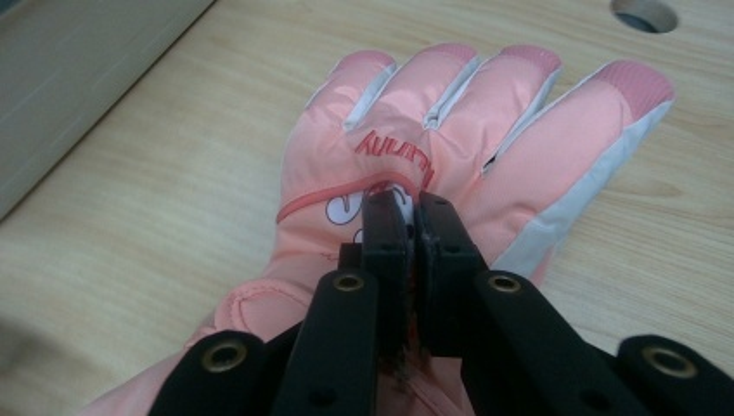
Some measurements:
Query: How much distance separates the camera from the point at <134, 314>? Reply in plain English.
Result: The estimated depth of the point at <134, 314> from the camera is 168 millimetres.
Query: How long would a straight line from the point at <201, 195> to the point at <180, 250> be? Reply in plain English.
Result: A string stretched from the point at <201, 195> to the point at <180, 250> would measure 32 millimetres.
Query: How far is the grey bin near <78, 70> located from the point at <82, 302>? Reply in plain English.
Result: The vector from the grey bin near <78, 70> to the point at <82, 302> has a length of 118 millimetres.
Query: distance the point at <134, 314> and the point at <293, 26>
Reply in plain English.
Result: The point at <134, 314> and the point at <293, 26> are 209 millimetres apart.
